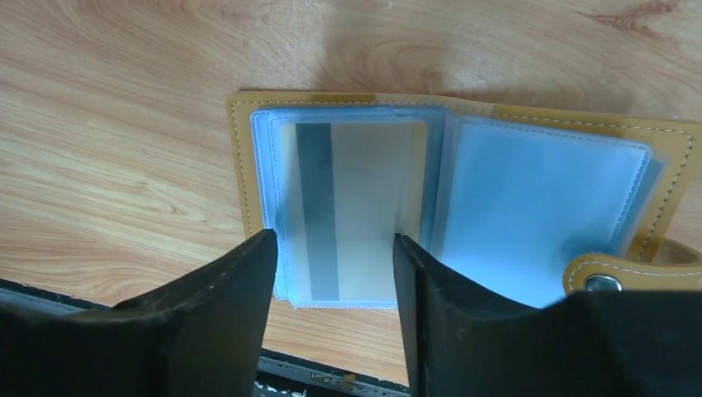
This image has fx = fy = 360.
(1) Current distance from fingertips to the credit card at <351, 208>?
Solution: Approximately 0.6 in.
